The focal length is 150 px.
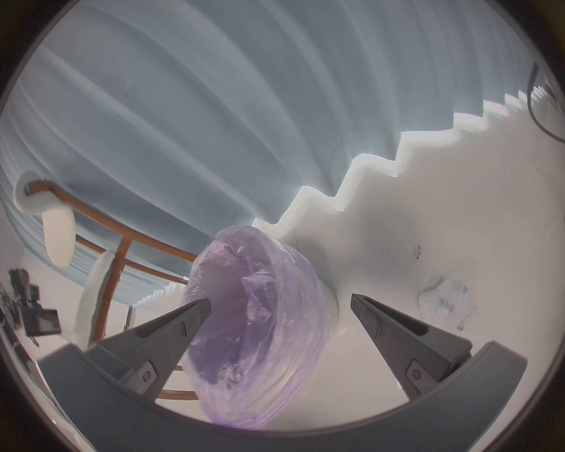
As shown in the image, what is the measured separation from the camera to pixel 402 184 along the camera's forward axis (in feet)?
1.108

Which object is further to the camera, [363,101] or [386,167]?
[386,167]

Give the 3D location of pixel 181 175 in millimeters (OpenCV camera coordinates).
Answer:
(-293, -151, 386)

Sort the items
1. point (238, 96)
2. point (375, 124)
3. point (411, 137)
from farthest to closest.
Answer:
point (411, 137) → point (375, 124) → point (238, 96)

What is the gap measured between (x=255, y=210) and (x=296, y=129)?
0.256 m

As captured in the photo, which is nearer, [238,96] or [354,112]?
[238,96]

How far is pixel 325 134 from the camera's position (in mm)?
321

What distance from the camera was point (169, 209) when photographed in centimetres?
38.7

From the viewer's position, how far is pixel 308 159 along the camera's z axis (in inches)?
12.88

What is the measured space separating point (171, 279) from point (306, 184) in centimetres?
77.3

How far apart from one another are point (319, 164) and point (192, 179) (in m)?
0.363

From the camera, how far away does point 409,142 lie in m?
0.366

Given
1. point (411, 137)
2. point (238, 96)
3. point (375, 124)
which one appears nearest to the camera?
point (238, 96)

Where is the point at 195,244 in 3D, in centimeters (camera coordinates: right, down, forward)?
(-36.6, 7.6, 59.4)

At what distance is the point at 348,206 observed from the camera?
0.415 metres

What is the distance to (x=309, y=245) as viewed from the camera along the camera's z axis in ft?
1.429

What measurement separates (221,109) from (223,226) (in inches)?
14.36

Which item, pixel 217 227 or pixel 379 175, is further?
pixel 217 227

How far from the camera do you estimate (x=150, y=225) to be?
0.457 m

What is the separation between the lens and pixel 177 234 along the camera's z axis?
53.3cm

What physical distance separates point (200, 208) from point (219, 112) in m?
0.290

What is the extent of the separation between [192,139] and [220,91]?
120 millimetres

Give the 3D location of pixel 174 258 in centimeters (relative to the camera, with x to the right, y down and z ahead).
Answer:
(-52.1, 15.6, 64.3)
